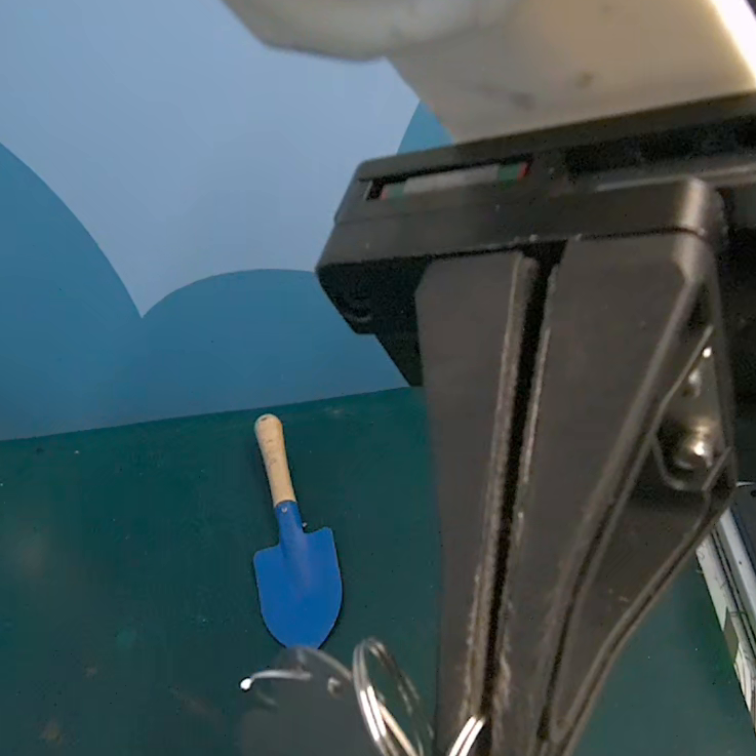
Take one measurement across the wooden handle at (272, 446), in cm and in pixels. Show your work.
Physical span ≈ 7.6 cm
Opposite edges: (265, 414), (286, 501)
Span in pixels = √((286 − 265)² + (501 − 414)²) = 89 px
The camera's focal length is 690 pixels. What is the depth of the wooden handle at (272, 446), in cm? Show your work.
Distance = focal length × physical span ÷ span in pixels = 690 × 7.6 ÷ 89 = 58.9 cm
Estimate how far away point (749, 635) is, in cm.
42.7
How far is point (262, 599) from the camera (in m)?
0.488
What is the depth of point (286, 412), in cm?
63.2
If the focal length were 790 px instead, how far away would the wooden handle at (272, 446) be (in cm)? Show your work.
Distance = focal length × physical span ÷ span in pixels = 790 × 7.6 ÷ 89 = 67.5 cm
